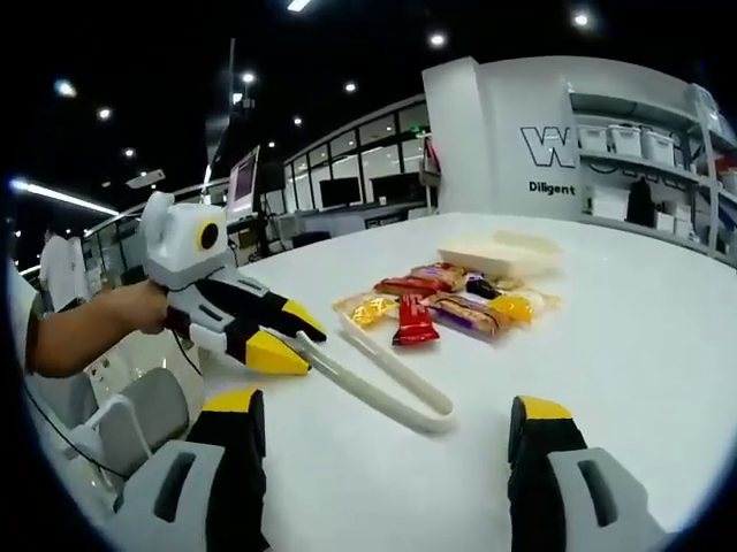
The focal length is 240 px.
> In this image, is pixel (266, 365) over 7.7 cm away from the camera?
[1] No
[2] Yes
[2]
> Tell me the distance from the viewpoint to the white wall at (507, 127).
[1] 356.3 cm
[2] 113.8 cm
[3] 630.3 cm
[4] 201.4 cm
[4]
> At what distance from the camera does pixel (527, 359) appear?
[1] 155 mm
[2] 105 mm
[1]
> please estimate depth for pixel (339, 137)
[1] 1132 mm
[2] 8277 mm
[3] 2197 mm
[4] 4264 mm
[4]
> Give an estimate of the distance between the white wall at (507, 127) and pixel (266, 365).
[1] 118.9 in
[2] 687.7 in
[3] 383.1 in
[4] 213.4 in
[1]
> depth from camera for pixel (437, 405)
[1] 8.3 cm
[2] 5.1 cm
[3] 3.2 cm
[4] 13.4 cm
[4]
